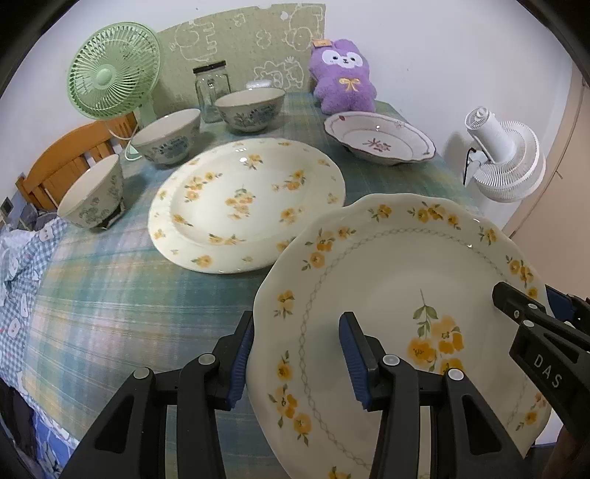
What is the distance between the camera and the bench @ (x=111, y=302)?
178 millimeters
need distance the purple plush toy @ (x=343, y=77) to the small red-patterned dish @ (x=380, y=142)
185 millimeters
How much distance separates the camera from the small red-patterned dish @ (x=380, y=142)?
320 millimeters
